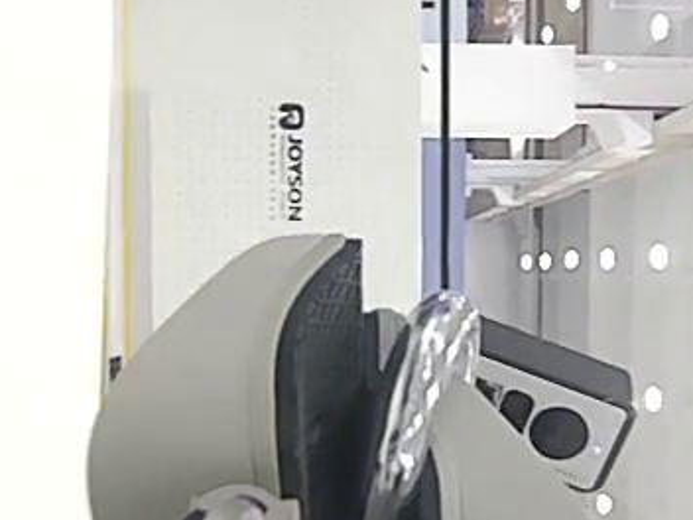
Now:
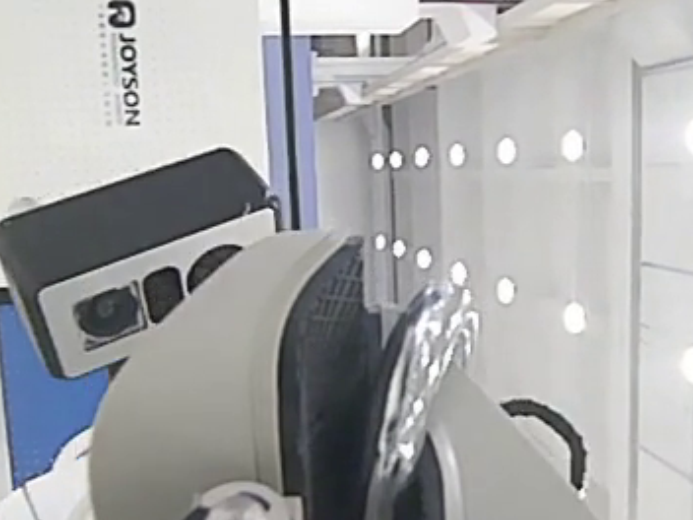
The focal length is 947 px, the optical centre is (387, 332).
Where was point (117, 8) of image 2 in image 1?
[287, 111]
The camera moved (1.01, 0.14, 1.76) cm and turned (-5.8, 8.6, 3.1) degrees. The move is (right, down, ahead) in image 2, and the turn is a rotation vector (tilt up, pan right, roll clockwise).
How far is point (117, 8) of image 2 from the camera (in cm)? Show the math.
Match in image 1: (287, 111)
Lens distortion: small
Corrected for the turn = (287, 111) rotated by (5.8, -8.6, -3.1) degrees = (119, 9)
Parallax in x = 119 − 117 = 2 px, too small to triangulate
Depth by eye ≈ 293.4 cm
